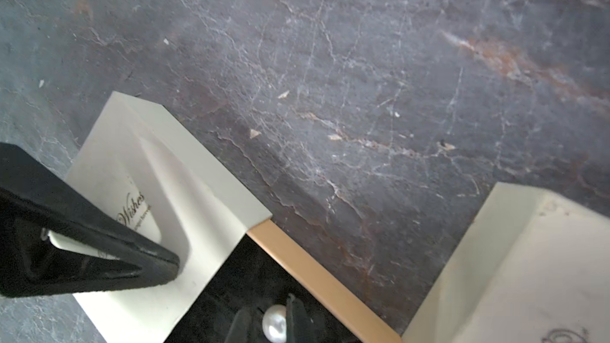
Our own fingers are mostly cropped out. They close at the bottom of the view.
**Which direction and how far sideways to align the fingertips with the cream sleeve at <166, 202>, in metres?**
To be in line with the cream sleeve at <166, 202>, the fingertips should slide 0.046 meters left.

**On the wrist camera, does the arm need to shift up or down to be pointed dead at the cream sleeve at <166, 202>?**
In the wrist camera image, pointing straight at the cream sleeve at <166, 202> requires the gripper to move up.

**how much further does the gripper need to advance to be level with the cream sleeve at <166, 202>
(Unit: metres)**
The axial distance from the jaws to the cream sleeve at <166, 202> is 0.047 meters.

